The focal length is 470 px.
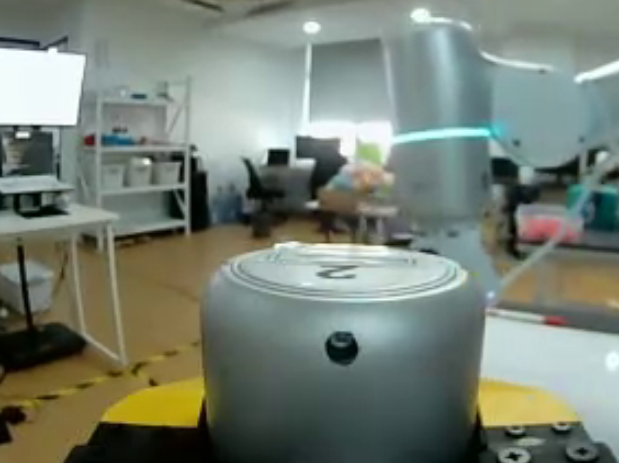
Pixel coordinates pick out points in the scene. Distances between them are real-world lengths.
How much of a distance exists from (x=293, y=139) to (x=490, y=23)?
121.99 inches

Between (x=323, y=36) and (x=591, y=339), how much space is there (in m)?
5.49

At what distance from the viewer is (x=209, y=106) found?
5.46 metres

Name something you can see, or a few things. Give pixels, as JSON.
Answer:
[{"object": "silver probe", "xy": [343, 343]}]

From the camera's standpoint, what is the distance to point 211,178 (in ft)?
18.54

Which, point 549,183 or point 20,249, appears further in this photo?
point 549,183

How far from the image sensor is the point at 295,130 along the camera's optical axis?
6381 mm

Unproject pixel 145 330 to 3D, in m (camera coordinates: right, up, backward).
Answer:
(-0.936, -0.577, -2.515)

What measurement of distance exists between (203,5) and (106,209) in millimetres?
2415

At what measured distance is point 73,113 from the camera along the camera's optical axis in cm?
201.1

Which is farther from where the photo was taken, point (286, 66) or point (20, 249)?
point (286, 66)

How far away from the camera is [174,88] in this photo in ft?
16.68

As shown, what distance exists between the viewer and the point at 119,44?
14.685 feet

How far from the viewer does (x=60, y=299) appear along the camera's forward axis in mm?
2775

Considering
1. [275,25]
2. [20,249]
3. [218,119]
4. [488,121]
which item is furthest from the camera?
[218,119]

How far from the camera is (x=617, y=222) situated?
1709mm

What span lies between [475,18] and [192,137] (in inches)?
138.20

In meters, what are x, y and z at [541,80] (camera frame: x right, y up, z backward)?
(0.236, 0.152, -0.415)
